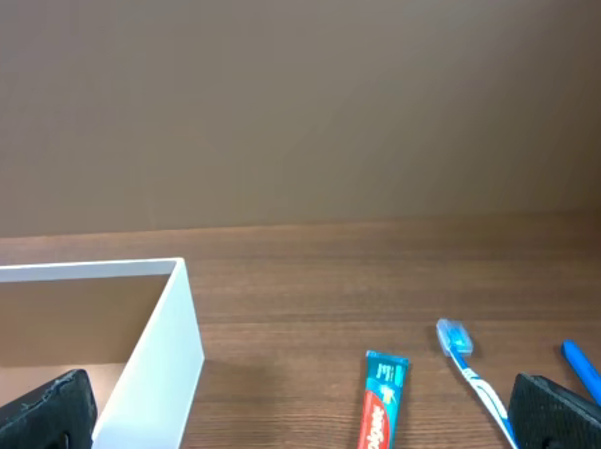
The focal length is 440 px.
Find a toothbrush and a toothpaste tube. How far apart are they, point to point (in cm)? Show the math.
Toothbrush: pixel (455, 341), depth ≈ 37.2 cm
Toothpaste tube: pixel (387, 366), depth ≈ 34.7 cm
Difference across the image ≈ 6.4 cm
Depth difference = 37.2 − 34.7 = 2.5 cm
Total distance = √(difference across the image² + depth difference²) = √(6.4² + 2.5²) = 6.9 cm
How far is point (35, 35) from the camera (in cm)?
50.9
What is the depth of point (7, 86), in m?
0.54
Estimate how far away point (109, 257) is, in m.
0.56
